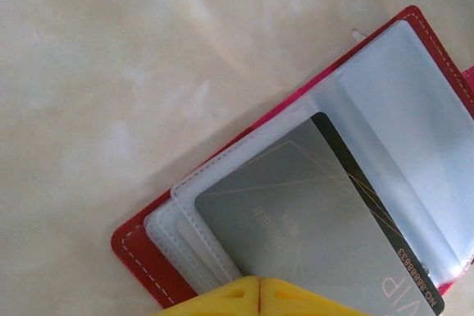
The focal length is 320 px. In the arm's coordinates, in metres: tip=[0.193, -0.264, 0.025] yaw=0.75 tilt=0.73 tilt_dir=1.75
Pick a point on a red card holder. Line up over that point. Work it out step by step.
Red card holder: at (132, 245)
Going straight down, the gripper lands at: (241, 285)
Error right in the image ≈ -0.035 m
Error up in the image ≈ 0.014 m
Image right, in the arm's axes = (cos(yaw), sin(yaw)) = (cos(0.75), sin(0.75)) = (0.732, 0.682)
Image up, in the arm's axes = (-sin(yaw), cos(yaw)) = (-0.682, 0.732)
Move = error right × image right + error up × image up = -0.035 × (0.732, 0.682) + 0.014 × (-0.682, 0.732) = (-0.035, -0.014) m
Target = tip + move = (0.193, -0.264) + (-0.035, -0.014) = (0.158, -0.278) m
Length of the move = √((-0.035)² + (-0.014)²) = 0.038 m
Lined up before moving (within 0.02 m)? 0.038 ≥ 0.02, so no
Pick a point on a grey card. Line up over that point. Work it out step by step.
Grey card: at (299, 217)
Going straight down, the gripper lands at: (241, 285)
Error right in the image ≈ 0.013 m
Error up in the image ≈ 0.022 m
Image right, in the arm's axes = (cos(yaw), sin(yaw)) = (cos(0.75), sin(0.75)) = (0.732, 0.682)
Image up, in the arm's axes = (-sin(yaw), cos(yaw)) = (-0.682, 0.732)
Move = error right × image right + error up × image up = 0.013 × (0.732, 0.682) + 0.022 × (-0.682, 0.732) = (-0.005, 0.025) m
Target = tip + move = (0.193, -0.264) + (-0.005, 0.025) = (0.188, -0.239) m
Length of the move = √((-0.005)² + 0.025²) = 0.025 m
Lined up before moving (within 0.02 m)? 0.025 ≥ 0.02, so no
